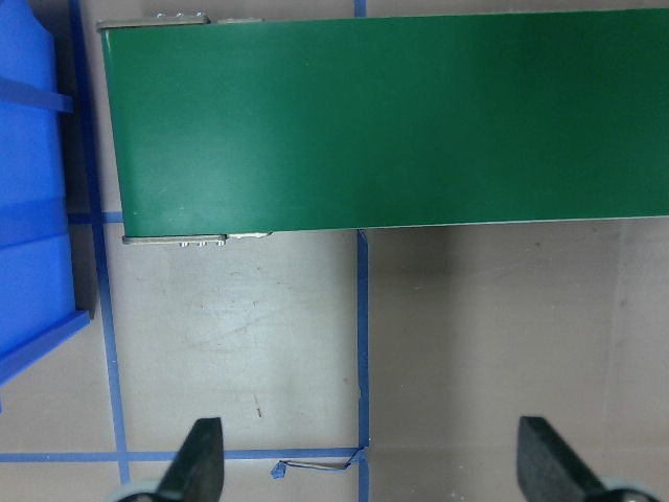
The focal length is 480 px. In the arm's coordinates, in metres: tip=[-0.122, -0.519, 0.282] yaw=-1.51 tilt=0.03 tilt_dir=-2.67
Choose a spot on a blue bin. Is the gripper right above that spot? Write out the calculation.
Blue bin: pixel (40, 318)
Spot straight below the gripper: (349, 271)
Error right in the image: about -0.252 m
Error up in the image: about -0.022 m
Image right, in the arm's axes = (cos(yaw), sin(yaw)) = (cos(-1.51), sin(-1.51)) = (0.061, -0.998)
Image up, in the arm's axes = (-sin(yaw), cos(yaw)) = (0.998, 0.061)
Move = error right * image right + error up * image up = -0.252 * (0.061, -0.998) + (-0.022) * (0.998, 0.061) = (-0.037, 0.250) m
Goal = tip + move = (-0.122, -0.519) + (-0.037, 0.250) = (-0.159, -0.269) m
Length of the move = sqrt((-0.037)^2 + 0.250^2) = 0.253 m
Lined up (within 0.02 m)? 0.253 >= 0.02, so no
